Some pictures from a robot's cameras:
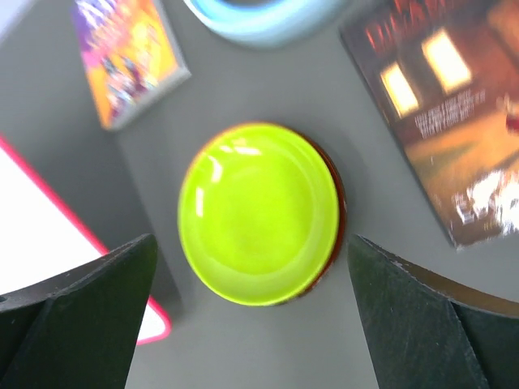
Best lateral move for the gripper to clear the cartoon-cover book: right.
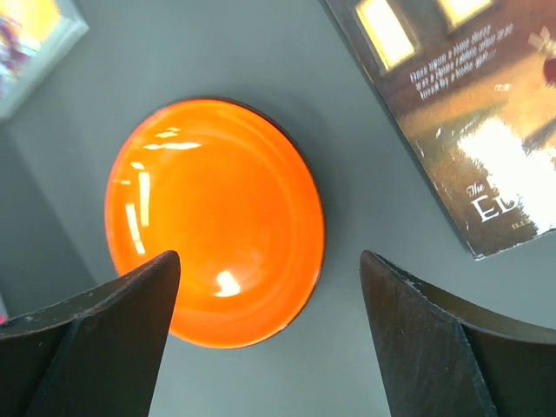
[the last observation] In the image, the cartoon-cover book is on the right.
